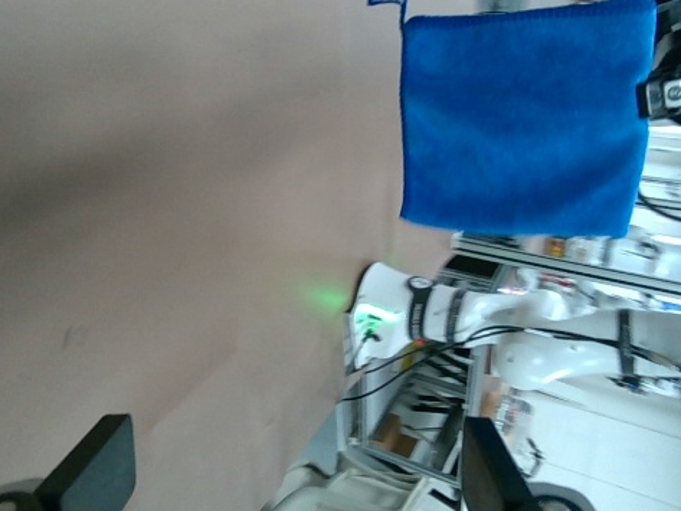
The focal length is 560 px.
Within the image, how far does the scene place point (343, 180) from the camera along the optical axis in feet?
3.210

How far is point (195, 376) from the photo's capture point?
71.6cm

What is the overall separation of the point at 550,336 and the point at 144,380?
0.652m

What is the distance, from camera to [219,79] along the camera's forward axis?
0.643 meters

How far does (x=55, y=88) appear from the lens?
464mm

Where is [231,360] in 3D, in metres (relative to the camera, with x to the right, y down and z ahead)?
(-0.153, 0.146, 0.782)

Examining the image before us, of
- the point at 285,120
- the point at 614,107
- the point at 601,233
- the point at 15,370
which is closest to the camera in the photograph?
the point at 614,107

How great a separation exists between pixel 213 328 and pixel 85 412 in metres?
0.199

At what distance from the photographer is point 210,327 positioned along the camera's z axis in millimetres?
726

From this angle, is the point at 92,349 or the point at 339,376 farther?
the point at 339,376

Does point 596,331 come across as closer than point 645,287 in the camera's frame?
Yes

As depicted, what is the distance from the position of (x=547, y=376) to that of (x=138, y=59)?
30.73 inches

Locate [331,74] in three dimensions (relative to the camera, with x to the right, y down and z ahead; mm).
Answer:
(-14, -286, 869)

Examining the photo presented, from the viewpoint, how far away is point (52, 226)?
489mm

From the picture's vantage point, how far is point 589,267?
5.471ft

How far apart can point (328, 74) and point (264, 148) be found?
0.642ft

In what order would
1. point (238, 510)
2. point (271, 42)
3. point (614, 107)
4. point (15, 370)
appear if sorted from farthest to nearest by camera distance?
point (238, 510)
point (271, 42)
point (15, 370)
point (614, 107)

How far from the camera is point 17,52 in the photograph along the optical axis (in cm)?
43.0

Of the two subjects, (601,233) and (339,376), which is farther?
(339,376)

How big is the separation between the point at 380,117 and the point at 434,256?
0.599m

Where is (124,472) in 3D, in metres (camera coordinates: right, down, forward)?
(-0.057, 0.057, 0.146)

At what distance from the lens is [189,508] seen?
762mm

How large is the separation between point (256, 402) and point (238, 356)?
0.363 ft
